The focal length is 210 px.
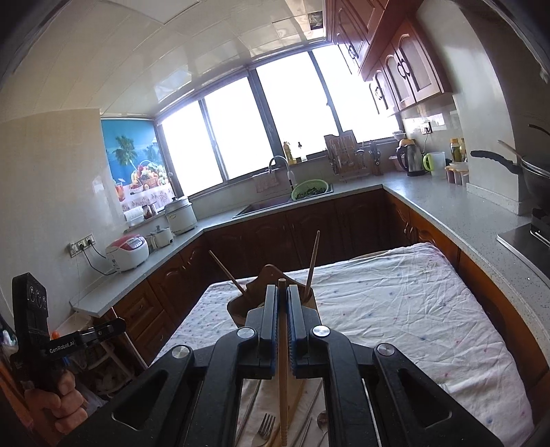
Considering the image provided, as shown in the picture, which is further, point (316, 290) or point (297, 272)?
point (297, 272)

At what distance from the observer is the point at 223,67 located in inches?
65.29

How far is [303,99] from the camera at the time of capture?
1814mm

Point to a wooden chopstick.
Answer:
[282, 360]

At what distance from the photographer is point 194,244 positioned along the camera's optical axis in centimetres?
155.8

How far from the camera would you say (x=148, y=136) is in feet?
6.52

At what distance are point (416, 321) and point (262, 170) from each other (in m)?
2.04

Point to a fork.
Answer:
(265, 425)

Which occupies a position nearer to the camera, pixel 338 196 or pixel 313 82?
pixel 338 196

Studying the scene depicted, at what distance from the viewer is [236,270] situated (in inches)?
70.28

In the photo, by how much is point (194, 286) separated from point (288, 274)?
105.6 cm

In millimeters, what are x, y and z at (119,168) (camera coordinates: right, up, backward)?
(-1579, 669, -1570)

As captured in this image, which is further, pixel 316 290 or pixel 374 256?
pixel 374 256

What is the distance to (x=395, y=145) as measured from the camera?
158.0 cm

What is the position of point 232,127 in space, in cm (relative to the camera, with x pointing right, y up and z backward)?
(-51.5, 119.4, -207.2)

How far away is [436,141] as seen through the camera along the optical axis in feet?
3.70

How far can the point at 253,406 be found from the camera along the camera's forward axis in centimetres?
27.5

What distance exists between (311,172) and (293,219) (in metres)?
0.62

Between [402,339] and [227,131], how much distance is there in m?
2.38
